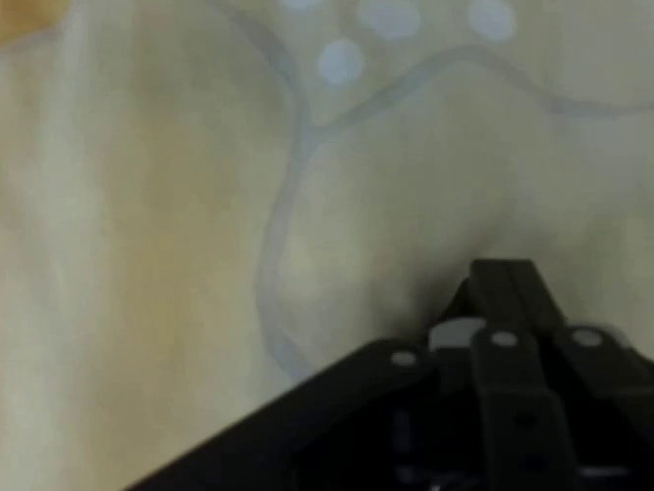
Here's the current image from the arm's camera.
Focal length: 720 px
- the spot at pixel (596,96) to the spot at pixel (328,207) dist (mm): 79
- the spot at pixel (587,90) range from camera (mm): 189
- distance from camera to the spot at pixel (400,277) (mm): 178
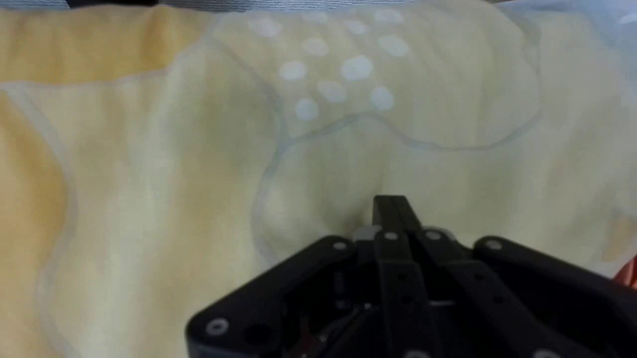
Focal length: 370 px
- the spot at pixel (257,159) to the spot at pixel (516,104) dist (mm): 160
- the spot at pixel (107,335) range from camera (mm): 150
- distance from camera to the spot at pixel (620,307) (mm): 91
